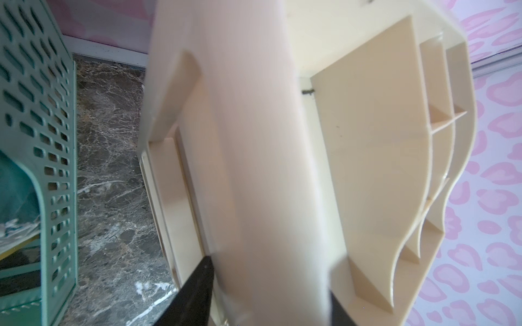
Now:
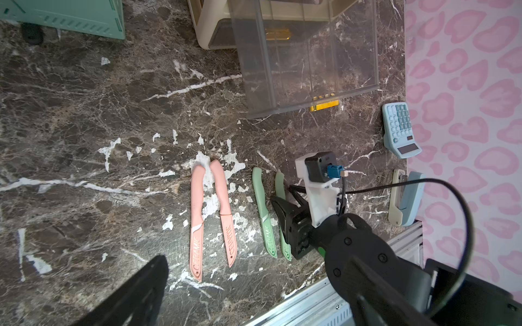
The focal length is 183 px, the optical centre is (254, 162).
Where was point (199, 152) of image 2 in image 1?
out of view
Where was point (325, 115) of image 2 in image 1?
hidden
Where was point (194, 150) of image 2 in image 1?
out of view
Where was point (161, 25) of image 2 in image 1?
[123, 251]
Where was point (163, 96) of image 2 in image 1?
out of view
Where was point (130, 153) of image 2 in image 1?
out of view
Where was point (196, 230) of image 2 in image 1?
out of view
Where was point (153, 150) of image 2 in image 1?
out of view
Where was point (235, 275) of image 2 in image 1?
out of view
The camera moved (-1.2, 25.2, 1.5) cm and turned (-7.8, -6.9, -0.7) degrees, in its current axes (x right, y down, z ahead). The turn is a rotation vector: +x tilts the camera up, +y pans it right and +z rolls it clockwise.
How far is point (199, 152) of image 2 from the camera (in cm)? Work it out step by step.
In image 1: out of view, so can't triangulate
Depth ≈ 28.4 cm
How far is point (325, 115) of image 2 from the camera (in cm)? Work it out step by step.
In image 1: hidden, so can't triangulate
Depth ≈ 40.5 cm
